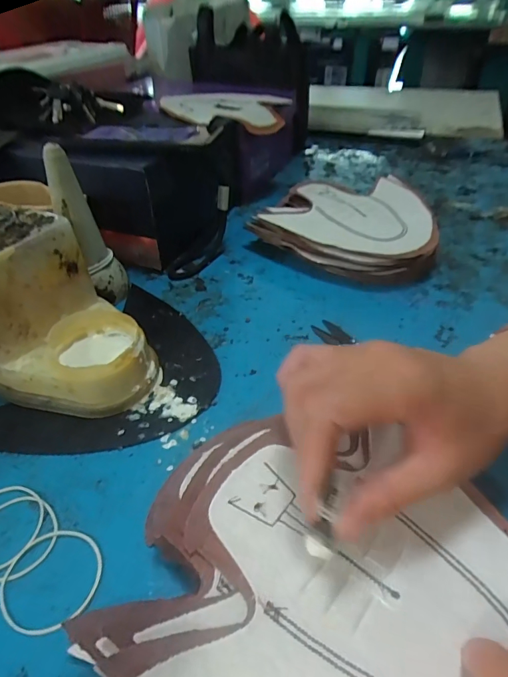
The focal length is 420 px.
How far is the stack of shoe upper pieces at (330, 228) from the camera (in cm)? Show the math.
Edges: (246, 227), (432, 213)
Real span parallel to the image plane: about 22.1 cm
Span in the image = sqrt((432 - 246)^2 + (227 - 213)^2) = 187 px
Depth = focal length * real span / span in the image = 420 * 22.1 / 187 = 49.6 cm
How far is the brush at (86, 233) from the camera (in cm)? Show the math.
Edges: (43, 147), (121, 301)
Real span parallel to the image plane: about 16.0 cm
Span in the image = sqrt((121 - 43)^2 + (301 - 147)^2) = 173 px
Depth = focal length * real span / span in the image = 420 * 16.0 / 173 = 38.8 cm
